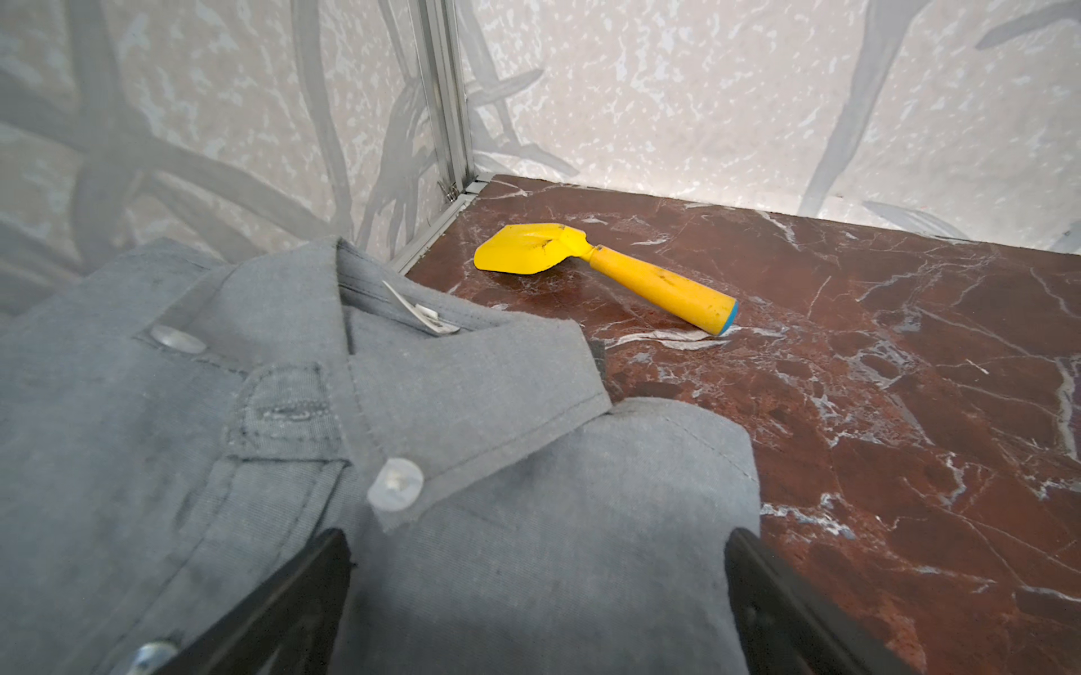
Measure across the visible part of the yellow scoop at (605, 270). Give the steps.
Real span ≈ 19.4 cm
Endpoints: (490, 238), (737, 307)
Span in the image = √((737 − 490)² + (307 − 238)²) = 256 px
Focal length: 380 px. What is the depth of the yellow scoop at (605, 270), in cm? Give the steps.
Depth = focal length × real span / span in the image = 380 × 19.4 / 256 = 28.8 cm
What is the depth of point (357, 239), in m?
0.364
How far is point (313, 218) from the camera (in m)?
0.315
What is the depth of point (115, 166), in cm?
19.9
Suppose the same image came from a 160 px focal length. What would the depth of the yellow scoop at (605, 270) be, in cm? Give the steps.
Depth = focal length × real span / span in the image = 160 × 19.4 / 256 = 12.1 cm
